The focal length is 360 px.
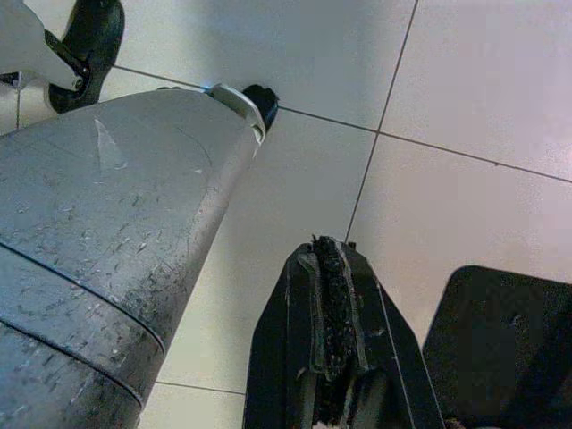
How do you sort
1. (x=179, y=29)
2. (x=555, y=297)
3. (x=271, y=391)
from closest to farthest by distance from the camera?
(x=271, y=391) < (x=179, y=29) < (x=555, y=297)

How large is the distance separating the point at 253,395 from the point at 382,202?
0.610 metres

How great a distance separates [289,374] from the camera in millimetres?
65

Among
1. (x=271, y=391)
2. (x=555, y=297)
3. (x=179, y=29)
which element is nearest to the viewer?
(x=271, y=391)

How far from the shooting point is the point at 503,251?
67.8 cm

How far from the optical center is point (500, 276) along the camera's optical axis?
0.681 meters

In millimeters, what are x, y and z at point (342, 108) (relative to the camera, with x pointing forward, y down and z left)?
(610, -171, -95)

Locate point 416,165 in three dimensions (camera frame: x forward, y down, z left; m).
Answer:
(0.636, -0.078, -0.230)

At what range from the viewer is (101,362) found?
7.3 cm

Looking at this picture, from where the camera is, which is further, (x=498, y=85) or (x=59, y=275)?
(x=498, y=85)

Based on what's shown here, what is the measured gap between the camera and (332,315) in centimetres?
7.6

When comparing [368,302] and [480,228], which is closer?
[368,302]

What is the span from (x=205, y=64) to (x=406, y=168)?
379 millimetres

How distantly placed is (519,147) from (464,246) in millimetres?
200

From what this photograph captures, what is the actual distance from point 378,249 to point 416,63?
325mm

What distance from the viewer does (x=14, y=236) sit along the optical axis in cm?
7.5

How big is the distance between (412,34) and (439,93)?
4.17 inches

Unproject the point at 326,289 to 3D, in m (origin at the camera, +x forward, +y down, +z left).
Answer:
(0.082, 0.018, -0.009)

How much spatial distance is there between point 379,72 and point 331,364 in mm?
607

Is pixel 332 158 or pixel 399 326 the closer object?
pixel 399 326

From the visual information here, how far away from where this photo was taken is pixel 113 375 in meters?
0.075

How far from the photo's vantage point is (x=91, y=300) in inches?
2.99

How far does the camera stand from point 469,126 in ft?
2.058
